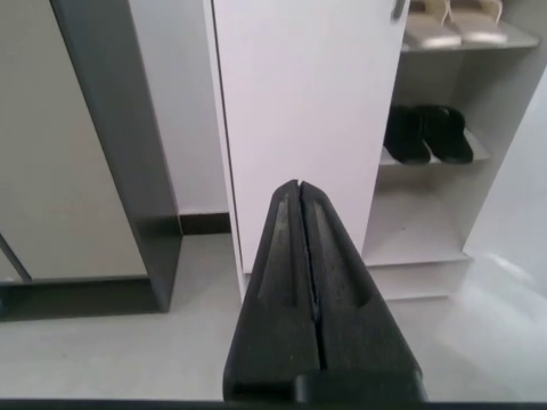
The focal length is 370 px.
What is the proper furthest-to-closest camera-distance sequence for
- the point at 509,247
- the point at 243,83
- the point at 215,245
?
the point at 215,245
the point at 509,247
the point at 243,83

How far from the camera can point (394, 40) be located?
50.8cm

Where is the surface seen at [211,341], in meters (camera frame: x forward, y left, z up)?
(0.845, 0.141, -0.305)

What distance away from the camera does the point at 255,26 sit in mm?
477

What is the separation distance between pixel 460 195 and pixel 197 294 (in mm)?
651

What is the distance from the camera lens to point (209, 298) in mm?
921

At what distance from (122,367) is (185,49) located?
2.220ft

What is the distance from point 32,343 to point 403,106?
98.3cm

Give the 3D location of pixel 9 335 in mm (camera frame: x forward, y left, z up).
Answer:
(853, 604, -299)

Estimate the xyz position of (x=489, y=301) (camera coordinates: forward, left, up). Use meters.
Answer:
(0.915, -0.518, -0.232)

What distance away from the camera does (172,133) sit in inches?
34.37

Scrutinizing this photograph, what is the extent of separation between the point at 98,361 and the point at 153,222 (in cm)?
32.8

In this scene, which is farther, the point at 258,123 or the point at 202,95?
the point at 202,95

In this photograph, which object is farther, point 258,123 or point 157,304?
point 157,304

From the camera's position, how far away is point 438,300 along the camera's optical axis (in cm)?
92.3

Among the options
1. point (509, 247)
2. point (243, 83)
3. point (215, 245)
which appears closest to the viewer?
point (243, 83)

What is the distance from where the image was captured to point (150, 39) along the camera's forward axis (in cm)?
74.1

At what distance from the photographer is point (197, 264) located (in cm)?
98.9

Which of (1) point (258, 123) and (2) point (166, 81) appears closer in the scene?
(1) point (258, 123)

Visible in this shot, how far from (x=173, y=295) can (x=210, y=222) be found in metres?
0.224

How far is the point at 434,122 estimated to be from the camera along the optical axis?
2.555 ft

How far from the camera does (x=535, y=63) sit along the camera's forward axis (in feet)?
1.943

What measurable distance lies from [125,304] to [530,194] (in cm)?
84.8
